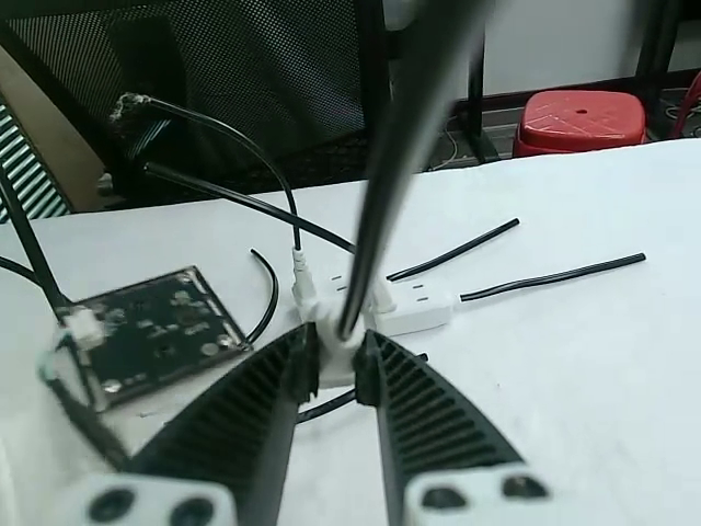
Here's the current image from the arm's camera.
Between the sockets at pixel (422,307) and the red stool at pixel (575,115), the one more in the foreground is the sockets.
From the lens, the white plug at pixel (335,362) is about 131 mm away.
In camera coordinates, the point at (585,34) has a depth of 1575 mm.
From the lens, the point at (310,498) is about 243 mm away.
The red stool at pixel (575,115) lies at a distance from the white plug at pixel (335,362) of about 1101 mm.
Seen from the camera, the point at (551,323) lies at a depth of 301 mm.
